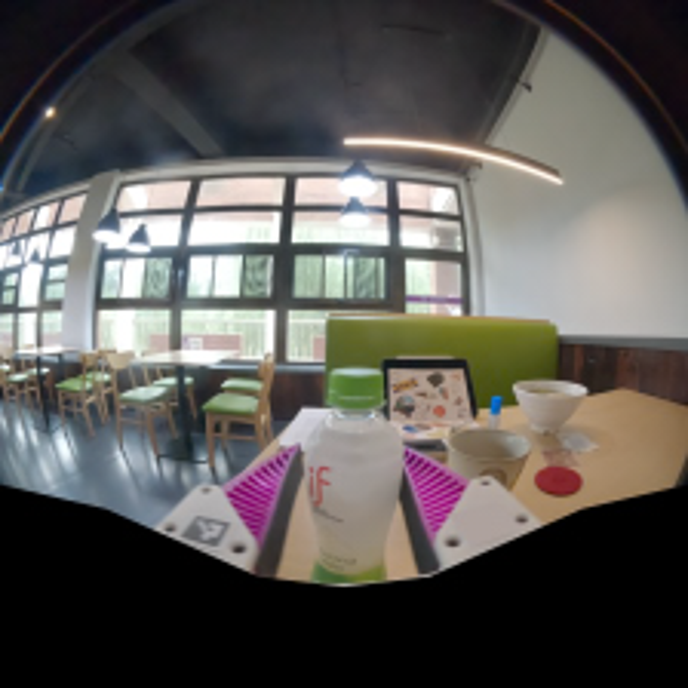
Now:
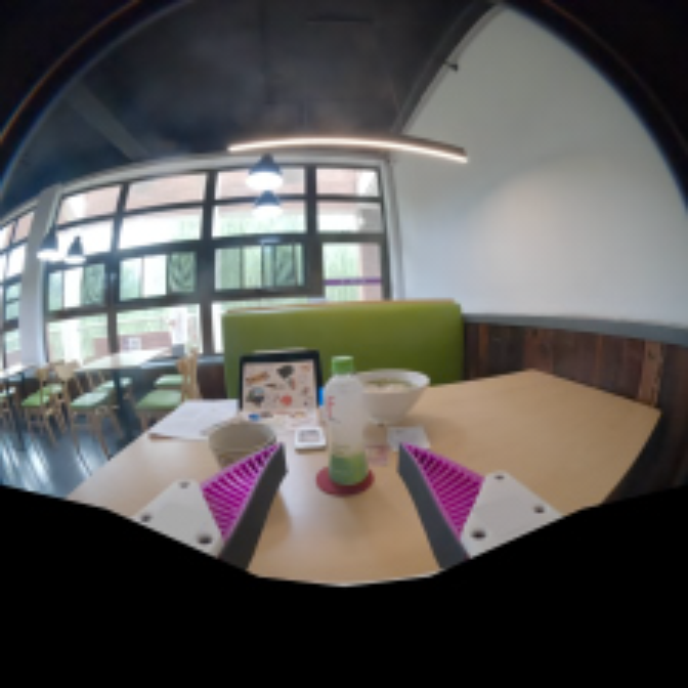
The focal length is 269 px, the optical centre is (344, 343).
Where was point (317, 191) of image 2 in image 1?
[400, 206]
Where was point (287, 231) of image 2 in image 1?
[370, 243]
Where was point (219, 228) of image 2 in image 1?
[298, 235]
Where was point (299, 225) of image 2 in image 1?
[382, 238]
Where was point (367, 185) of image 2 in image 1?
[443, 203]
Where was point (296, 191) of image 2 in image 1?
[379, 204]
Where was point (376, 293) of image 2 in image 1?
[456, 312]
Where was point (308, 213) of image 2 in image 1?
[391, 227]
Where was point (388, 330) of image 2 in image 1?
[497, 347]
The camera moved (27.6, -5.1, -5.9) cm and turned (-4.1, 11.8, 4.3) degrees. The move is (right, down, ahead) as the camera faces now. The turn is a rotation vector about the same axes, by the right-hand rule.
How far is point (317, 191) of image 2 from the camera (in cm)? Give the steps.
Match in image 1: (400, 206)
Lens distortion: too large to triangulate
Depth by eye ≈ 306.9 cm
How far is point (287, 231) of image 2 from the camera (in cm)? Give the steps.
Match in image 1: (370, 243)
Lens distortion: too large to triangulate
Depth by eye ≈ 304.8 cm
